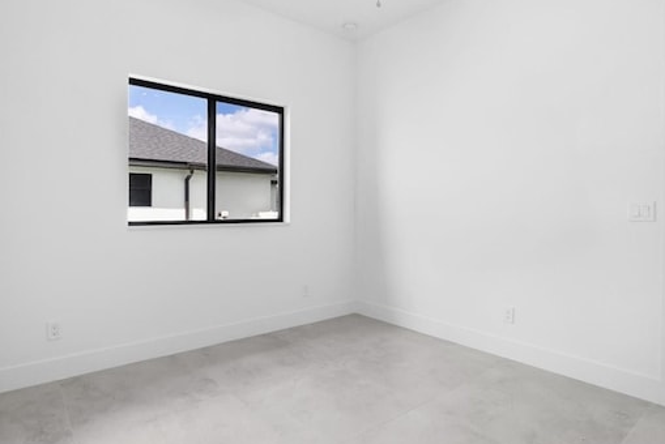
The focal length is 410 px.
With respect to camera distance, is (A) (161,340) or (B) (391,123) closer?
(A) (161,340)

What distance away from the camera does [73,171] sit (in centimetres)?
269

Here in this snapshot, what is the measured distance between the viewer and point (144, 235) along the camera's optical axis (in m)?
3.04

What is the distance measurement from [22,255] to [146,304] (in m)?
0.88

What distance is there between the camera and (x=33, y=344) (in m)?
2.57

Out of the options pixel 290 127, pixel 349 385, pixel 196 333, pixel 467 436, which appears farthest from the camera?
pixel 290 127

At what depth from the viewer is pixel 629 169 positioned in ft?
8.72

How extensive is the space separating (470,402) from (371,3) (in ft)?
10.6

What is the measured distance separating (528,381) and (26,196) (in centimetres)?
347

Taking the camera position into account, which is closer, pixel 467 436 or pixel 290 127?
pixel 467 436

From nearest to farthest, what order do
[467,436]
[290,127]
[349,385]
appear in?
[467,436], [349,385], [290,127]

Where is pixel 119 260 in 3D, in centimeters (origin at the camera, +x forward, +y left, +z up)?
(292, 155, -28)

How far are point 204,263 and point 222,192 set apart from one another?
2.21 ft

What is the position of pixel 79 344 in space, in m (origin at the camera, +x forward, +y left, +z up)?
(2.76, 1.73, -0.83)

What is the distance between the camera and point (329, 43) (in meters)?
4.22

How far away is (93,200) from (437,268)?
9.27ft

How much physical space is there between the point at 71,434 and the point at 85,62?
7.52 feet

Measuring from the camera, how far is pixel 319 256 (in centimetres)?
423

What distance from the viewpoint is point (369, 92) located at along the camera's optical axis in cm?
432

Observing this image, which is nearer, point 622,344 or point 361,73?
point 622,344

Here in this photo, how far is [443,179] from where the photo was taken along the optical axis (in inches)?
145

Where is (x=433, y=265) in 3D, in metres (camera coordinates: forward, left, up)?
(3.78, -0.90, -0.39)

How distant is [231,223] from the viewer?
3535mm
